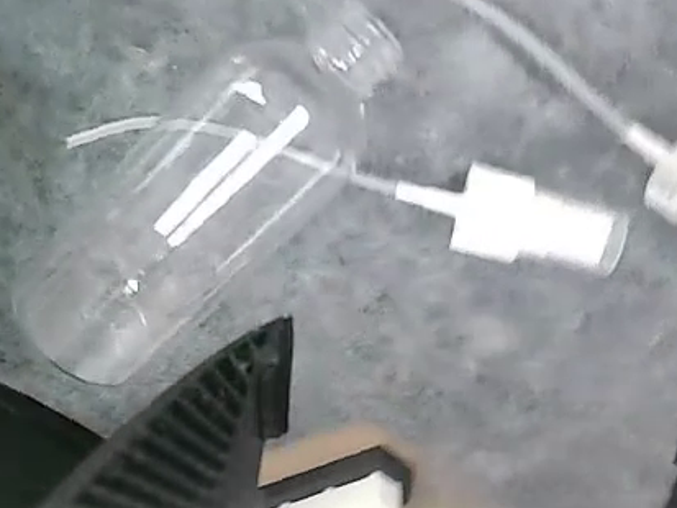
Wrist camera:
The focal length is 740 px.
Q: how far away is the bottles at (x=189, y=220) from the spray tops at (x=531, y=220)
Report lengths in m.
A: 0.097 m.
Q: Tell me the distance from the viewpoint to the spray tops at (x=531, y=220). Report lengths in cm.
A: 20.6 cm.
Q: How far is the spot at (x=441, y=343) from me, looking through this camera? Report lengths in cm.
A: 22.1 cm.
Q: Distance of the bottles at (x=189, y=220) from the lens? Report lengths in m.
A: 0.213 m.
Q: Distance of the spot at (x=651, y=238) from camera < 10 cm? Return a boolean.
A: False
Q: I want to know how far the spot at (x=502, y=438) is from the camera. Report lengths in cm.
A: 23.0 cm.
